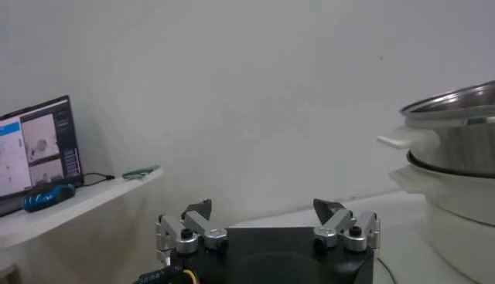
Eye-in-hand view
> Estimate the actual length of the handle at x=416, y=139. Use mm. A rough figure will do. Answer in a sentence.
That's around 67 mm.
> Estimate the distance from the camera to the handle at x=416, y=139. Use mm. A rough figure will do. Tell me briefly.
300 mm from the camera.
